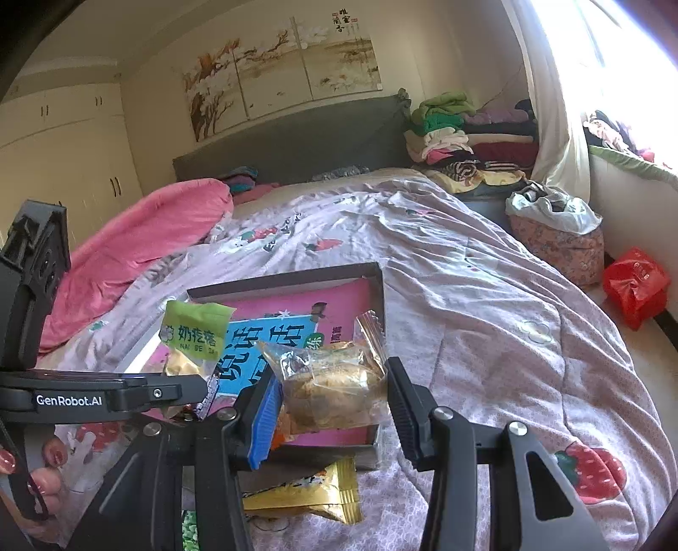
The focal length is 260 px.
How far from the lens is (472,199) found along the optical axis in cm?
126.8

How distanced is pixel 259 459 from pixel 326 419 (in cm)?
4.1

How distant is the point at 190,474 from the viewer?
0.405 feet

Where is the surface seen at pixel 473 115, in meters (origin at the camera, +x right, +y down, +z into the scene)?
(0.882, -1.166, 1.201)

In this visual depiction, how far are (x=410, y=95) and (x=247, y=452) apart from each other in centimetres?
240.9

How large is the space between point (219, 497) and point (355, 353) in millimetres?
82

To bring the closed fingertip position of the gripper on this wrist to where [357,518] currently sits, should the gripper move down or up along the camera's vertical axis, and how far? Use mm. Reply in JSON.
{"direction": "down", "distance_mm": 77}

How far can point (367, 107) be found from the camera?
1.620 meters

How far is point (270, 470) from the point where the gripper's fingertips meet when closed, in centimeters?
9.8

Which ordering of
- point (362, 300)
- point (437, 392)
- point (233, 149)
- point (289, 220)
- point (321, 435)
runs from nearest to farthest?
point (321, 435)
point (437, 392)
point (362, 300)
point (289, 220)
point (233, 149)

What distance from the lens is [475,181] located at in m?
1.216

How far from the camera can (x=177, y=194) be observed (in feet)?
2.795

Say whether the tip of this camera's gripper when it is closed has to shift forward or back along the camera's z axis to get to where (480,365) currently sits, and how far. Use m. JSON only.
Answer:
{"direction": "forward", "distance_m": 0.055}

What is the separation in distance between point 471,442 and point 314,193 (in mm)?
986

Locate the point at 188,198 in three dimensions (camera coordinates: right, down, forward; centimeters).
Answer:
(-58.7, -38.6, 86.0)

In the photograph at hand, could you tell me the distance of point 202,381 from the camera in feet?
0.484

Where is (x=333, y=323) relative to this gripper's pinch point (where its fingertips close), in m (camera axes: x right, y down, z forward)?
(-0.004, -0.009, 0.140)

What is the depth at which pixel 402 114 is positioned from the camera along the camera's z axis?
1.600 m

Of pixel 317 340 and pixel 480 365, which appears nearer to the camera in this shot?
pixel 480 365

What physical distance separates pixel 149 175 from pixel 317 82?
2016 mm

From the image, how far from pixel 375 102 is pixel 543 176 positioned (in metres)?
1.337

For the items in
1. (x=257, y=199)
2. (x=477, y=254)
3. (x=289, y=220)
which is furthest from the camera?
(x=257, y=199)

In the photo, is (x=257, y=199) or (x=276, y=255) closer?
(x=276, y=255)

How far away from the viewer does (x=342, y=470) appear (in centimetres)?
12.1

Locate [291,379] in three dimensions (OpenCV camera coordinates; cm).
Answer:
(-1.8, 3.4, 10.1)

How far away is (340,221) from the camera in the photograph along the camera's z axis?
0.625m

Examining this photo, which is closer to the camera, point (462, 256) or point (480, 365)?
point (480, 365)
